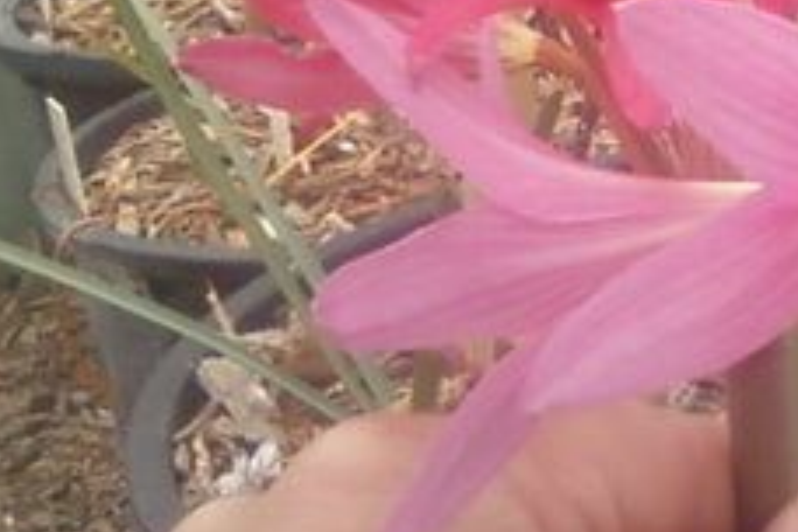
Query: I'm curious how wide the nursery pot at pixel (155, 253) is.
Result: Roughly 0.26 m.
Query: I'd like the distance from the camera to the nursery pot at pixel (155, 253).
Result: Roughly 1.94 m.
